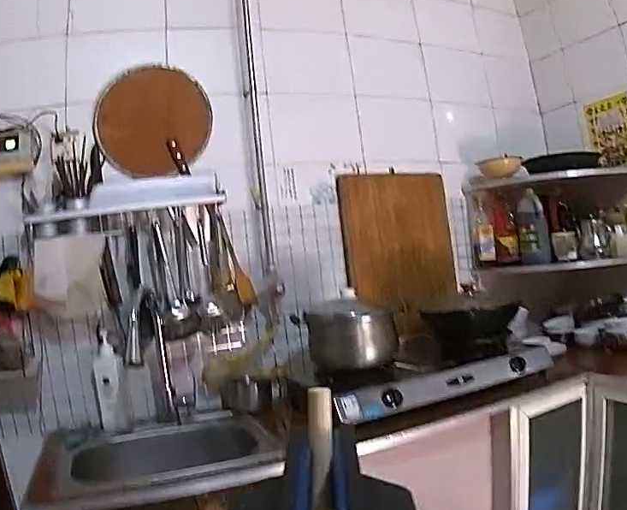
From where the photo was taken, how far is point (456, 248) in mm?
1929

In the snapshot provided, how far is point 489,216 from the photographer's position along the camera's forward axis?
1.940 meters

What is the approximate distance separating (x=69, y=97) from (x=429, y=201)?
4.199 feet

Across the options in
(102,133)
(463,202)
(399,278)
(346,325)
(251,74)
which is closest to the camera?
(346,325)

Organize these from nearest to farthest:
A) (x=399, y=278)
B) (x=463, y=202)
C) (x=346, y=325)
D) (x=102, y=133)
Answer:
(x=346, y=325)
(x=102, y=133)
(x=399, y=278)
(x=463, y=202)

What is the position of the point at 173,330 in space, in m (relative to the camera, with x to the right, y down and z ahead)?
(-0.390, 0.206, 1.418)

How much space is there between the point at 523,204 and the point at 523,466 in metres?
0.985

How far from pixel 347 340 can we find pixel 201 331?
1.447ft

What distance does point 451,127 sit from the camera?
6.487 ft

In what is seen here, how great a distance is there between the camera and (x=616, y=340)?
1.577 metres

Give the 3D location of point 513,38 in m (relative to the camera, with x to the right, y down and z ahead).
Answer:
(0.914, -1.015, 2.173)

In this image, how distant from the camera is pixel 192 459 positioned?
1.096 metres

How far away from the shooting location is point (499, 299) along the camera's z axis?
1.498 meters

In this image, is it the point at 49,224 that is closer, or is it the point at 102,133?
the point at 49,224

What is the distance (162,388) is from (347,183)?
0.892 metres

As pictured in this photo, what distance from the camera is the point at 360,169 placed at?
1804 millimetres

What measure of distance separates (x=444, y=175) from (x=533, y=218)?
1.220ft

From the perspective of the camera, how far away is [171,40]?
1.586m

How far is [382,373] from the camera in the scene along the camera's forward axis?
4.358 ft

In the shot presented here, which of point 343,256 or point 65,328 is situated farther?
point 343,256

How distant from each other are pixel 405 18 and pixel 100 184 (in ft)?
4.340

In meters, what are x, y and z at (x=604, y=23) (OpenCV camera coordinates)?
(1.172, -0.972, 1.768)

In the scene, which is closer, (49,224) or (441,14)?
(49,224)
